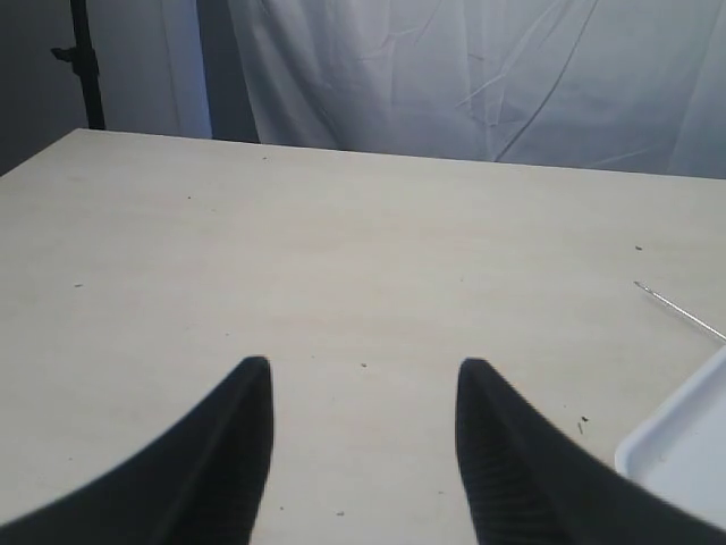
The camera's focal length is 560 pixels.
<question>Looking at the gripper, is the metal skewer at 684,312 off to its left or its right? Tell me briefly.</question>
<answer>Right, that's it.</answer>
